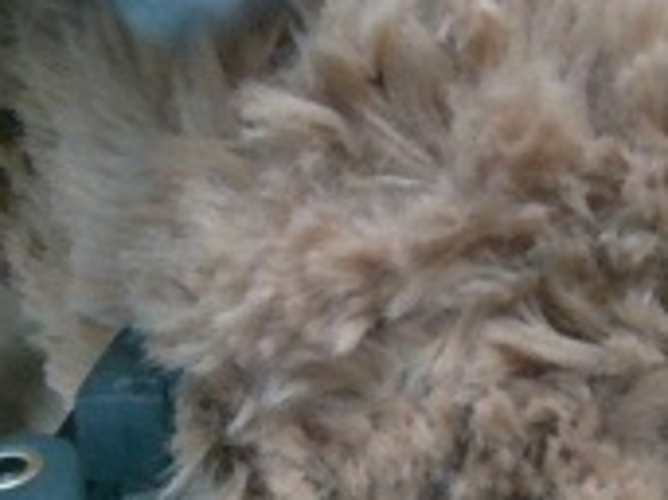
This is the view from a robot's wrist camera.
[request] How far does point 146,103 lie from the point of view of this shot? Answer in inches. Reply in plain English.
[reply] The distance from the camera to point 146,103 is 3 in.
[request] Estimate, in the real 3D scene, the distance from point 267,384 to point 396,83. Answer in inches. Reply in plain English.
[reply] The 3D distance between point 267,384 and point 396,83 comes to 1 in.
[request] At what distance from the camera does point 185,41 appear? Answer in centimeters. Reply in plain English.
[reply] From the lens, point 185,41 is about 8 cm away.
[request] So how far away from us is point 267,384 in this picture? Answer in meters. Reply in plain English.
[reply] Point 267,384 appears at a camera distance of 0.07 m.
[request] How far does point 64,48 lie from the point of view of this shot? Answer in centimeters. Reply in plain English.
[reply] The z-distance from the camera to point 64,48 is 8 cm.
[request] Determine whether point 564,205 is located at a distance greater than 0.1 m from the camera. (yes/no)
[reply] No.
